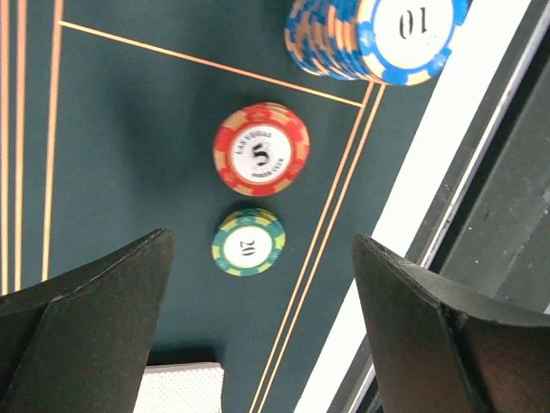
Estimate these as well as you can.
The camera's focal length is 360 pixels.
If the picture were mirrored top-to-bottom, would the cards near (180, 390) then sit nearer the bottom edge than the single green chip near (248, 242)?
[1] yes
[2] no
2
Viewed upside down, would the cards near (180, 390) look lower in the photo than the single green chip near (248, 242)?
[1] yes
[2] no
2
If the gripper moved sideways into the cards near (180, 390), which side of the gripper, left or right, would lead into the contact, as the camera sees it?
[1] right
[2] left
2
